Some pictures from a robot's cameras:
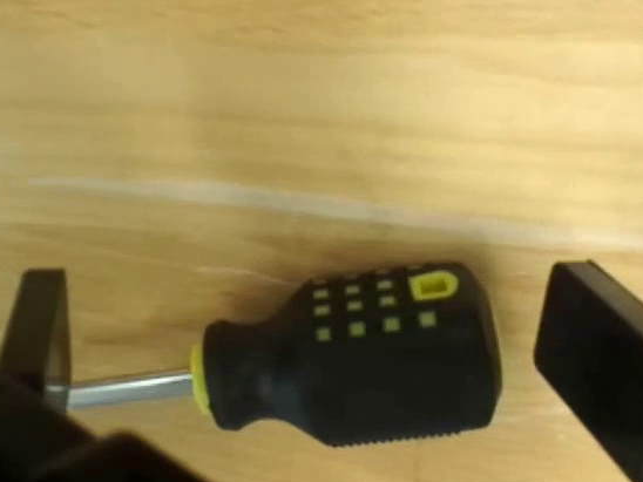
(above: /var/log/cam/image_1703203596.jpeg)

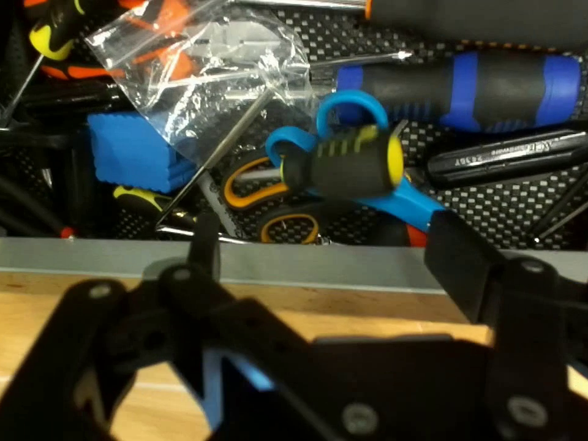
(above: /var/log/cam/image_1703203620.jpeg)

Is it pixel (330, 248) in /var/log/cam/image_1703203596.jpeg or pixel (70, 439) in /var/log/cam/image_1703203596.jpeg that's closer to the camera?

pixel (70, 439) in /var/log/cam/image_1703203596.jpeg

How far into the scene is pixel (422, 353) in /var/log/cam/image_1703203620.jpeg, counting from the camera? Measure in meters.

0.092 m

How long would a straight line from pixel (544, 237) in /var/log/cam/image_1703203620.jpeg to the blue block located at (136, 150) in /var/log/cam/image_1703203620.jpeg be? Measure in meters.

0.273 m

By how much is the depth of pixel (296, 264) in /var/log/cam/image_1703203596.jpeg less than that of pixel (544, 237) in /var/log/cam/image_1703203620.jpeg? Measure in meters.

0.089 m

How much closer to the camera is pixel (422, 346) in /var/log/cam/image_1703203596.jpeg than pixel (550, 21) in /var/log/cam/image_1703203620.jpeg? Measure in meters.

0.041 m

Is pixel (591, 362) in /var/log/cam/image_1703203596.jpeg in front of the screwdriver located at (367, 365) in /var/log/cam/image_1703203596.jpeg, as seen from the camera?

yep

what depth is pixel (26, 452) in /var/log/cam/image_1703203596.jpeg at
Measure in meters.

0.093 m

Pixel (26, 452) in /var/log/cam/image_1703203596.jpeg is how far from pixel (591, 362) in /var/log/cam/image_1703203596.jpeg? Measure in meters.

0.099 m

